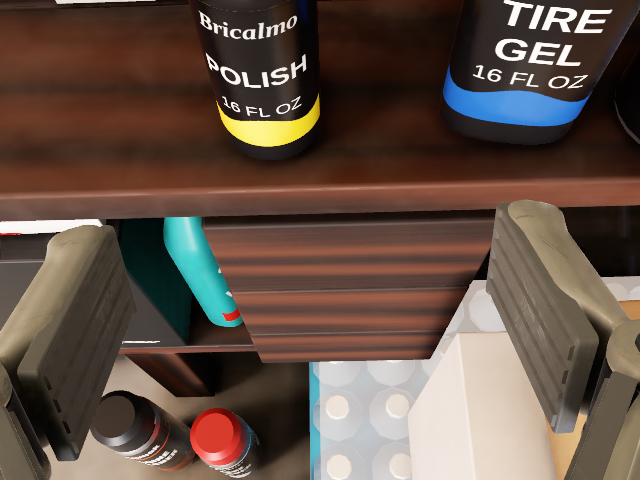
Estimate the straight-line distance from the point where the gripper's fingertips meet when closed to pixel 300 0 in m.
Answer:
0.13

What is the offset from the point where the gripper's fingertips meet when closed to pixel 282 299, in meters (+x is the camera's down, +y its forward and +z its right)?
(0.039, 0.330, -0.026)

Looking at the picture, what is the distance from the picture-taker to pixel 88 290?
117mm

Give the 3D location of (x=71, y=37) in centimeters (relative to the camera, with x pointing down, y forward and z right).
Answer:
(-11.5, 34.3, -14.1)

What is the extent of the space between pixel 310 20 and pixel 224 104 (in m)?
0.06

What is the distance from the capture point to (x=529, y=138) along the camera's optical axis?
295 millimetres

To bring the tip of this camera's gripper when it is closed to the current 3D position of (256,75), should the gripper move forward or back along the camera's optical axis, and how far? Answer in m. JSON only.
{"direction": "forward", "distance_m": 0.107}

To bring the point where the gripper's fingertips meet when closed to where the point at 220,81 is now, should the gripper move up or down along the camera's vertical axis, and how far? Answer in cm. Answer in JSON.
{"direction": "up", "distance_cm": 7.4}

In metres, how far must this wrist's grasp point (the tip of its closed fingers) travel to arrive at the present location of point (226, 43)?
0.13

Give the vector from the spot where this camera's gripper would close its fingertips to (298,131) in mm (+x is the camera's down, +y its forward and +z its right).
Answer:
(-58, 149, -8)

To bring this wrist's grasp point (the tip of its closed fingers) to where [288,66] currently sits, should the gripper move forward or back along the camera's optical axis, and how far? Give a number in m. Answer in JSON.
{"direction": "forward", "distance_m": 0.108}

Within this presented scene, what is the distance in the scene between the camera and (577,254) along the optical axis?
116 mm

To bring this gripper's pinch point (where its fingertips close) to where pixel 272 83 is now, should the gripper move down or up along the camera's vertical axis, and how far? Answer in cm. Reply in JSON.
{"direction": "up", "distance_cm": 7.1}

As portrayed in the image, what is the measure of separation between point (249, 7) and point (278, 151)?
0.09 meters

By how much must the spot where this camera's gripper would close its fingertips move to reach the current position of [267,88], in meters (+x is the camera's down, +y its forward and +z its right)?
(-0.070, 0.115, -0.019)

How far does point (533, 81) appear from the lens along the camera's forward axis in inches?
10.21

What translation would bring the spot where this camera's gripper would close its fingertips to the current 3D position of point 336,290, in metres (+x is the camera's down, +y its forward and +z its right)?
(0.031, 0.316, 0.015)

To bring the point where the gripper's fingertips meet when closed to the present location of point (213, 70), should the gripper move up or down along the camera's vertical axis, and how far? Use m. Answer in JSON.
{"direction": "up", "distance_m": 0.078}

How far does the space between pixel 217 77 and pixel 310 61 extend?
1.57 inches

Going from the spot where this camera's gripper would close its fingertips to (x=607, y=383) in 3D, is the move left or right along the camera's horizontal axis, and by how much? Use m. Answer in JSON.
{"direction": "right", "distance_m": 0.046}
